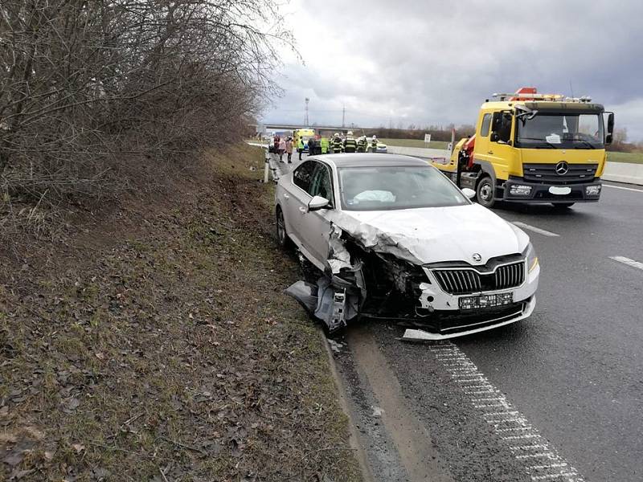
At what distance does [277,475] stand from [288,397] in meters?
0.77

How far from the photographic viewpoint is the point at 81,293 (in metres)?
3.95

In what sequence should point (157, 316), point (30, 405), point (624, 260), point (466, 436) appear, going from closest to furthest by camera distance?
point (30, 405), point (466, 436), point (157, 316), point (624, 260)

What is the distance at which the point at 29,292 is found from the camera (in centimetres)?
367

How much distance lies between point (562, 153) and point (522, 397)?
8789 mm

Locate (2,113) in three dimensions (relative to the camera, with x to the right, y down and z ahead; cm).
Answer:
(-284, -114, 427)

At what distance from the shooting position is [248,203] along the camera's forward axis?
11633 millimetres

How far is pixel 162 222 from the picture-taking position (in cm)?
684

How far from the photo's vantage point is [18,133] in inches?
174

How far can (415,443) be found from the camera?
10.2ft

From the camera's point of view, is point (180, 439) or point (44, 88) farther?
point (44, 88)

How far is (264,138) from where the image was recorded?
6003 cm

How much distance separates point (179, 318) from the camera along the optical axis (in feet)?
14.1

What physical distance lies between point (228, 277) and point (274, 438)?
120 inches

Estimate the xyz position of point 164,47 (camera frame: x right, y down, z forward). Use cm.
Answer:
(-197, -242, 601)

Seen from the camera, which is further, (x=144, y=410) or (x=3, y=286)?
(x=3, y=286)

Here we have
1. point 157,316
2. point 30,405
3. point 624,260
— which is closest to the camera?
point 30,405

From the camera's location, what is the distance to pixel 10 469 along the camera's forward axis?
2.21 meters

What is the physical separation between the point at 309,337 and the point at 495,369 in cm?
162

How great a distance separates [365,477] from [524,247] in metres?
2.94

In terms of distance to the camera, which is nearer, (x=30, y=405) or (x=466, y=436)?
(x=30, y=405)

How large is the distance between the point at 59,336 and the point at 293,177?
16.0 ft

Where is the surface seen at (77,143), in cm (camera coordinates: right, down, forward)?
(-255, -102, 501)
